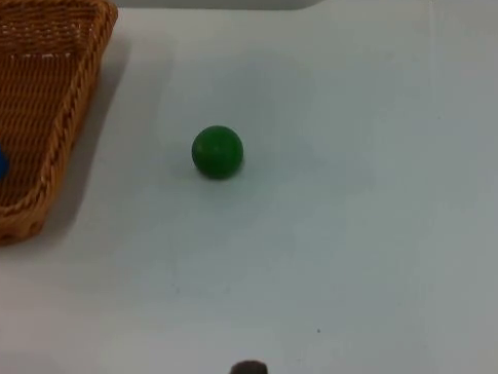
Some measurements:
- gripper opening for the green ball (cm): 4.3
- the basket vs the green ball nearer: green ball
